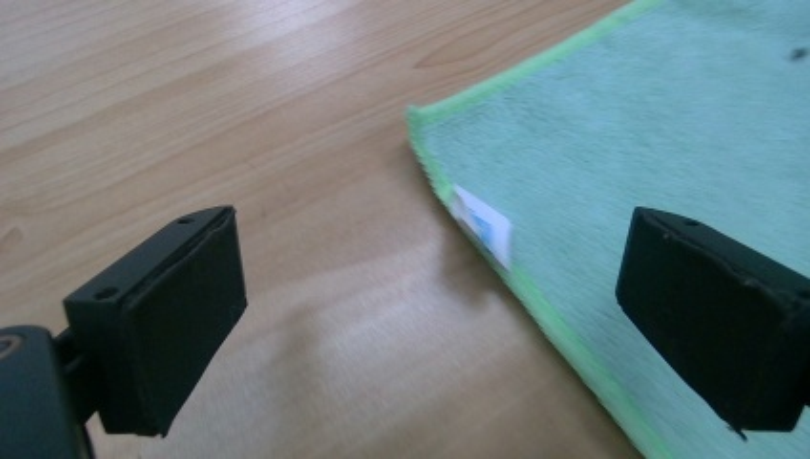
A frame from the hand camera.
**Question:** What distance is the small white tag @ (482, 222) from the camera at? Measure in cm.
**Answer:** 13.3 centimeters

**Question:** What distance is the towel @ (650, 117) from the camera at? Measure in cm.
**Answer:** 15.7 centimeters

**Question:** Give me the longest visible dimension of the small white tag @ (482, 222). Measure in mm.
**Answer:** 25 millimeters

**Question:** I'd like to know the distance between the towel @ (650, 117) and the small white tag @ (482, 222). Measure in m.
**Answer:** 0.083 meters

